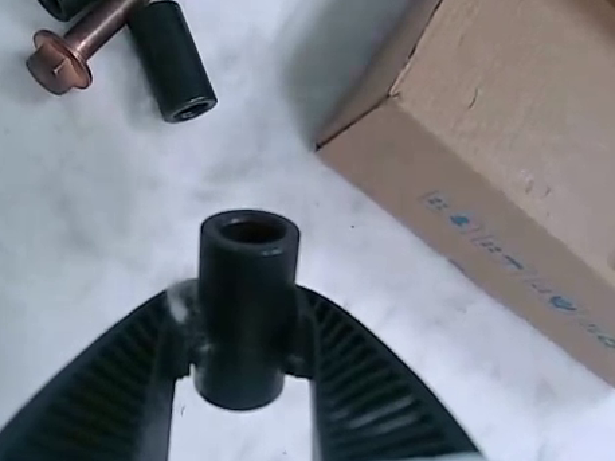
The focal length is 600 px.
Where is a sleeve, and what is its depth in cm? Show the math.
Pixel: (246, 295)
Edges: (199, 307), (298, 313)
Apparent size = √((298 − 199)² + (313 − 307)²) = 99 px
Actual size ≈ 1.9 cm
Distance from the camera = focal length × actual size / apparent size = 600 × 1.9 / 99 = 11.5 cm
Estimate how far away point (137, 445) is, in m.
0.085
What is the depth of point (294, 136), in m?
0.203
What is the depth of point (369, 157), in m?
0.185
